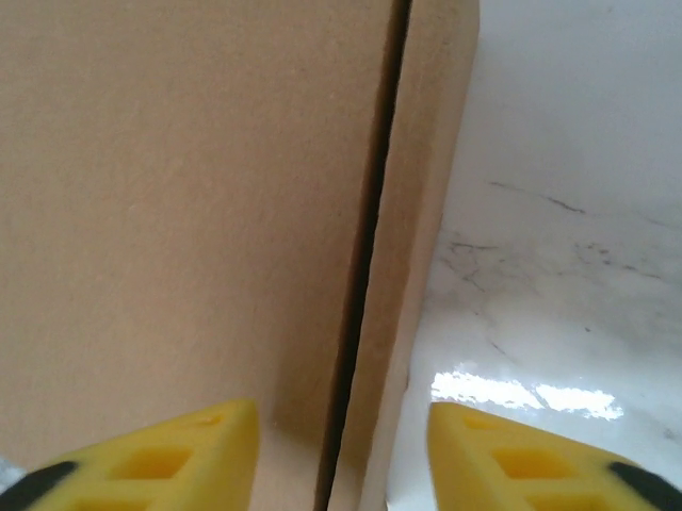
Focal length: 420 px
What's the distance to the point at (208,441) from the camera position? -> 7.0 cm
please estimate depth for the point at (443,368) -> 13.3 cm
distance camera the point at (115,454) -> 6.6 cm
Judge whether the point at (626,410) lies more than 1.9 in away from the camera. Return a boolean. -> true
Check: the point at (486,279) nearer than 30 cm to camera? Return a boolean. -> true
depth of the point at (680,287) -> 10.5 cm
